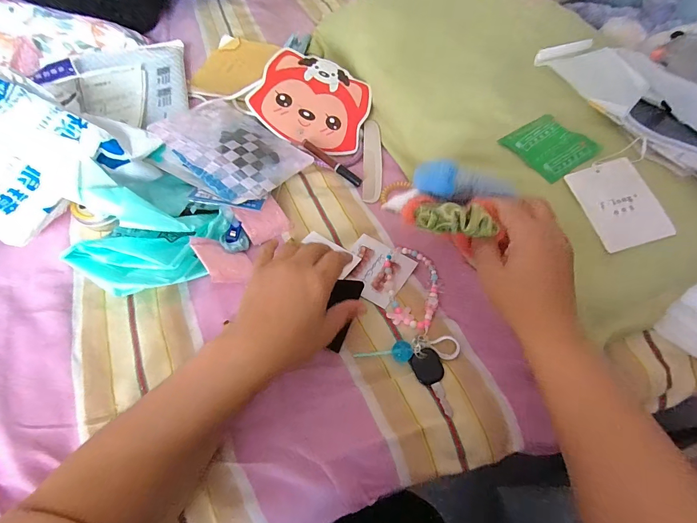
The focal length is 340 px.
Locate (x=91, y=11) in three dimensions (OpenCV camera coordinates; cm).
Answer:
(-44.8, -43.6, 59.3)

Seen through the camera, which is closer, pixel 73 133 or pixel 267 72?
pixel 73 133

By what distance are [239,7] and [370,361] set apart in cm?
88.5

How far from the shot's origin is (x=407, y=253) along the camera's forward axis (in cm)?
41.2

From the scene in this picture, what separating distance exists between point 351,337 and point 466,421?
13.1cm

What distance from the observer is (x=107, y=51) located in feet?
1.991

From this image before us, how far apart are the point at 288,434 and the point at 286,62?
504 millimetres

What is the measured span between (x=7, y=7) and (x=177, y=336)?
2.186 ft

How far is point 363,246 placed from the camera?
16.12 inches

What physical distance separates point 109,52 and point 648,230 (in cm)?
84.5

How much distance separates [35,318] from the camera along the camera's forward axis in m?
0.348

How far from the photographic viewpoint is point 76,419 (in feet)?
0.990

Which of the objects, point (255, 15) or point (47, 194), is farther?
point (255, 15)

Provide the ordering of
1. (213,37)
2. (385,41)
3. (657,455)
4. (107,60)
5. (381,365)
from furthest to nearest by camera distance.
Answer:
(213,37)
(107,60)
(385,41)
(381,365)
(657,455)

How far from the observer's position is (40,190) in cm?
34.7

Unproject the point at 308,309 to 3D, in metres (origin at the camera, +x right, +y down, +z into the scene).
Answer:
(-0.031, 0.036, 0.260)

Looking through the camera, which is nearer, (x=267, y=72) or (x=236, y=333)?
(x=236, y=333)

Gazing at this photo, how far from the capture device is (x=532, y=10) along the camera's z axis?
1.752 ft

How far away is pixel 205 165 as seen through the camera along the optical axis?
0.409 meters

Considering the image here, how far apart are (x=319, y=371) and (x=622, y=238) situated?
323mm

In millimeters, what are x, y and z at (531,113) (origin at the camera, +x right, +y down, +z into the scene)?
(230, -187, 429)

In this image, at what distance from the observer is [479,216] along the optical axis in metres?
0.275

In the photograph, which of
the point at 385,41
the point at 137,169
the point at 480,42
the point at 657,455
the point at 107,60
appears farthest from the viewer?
the point at 107,60
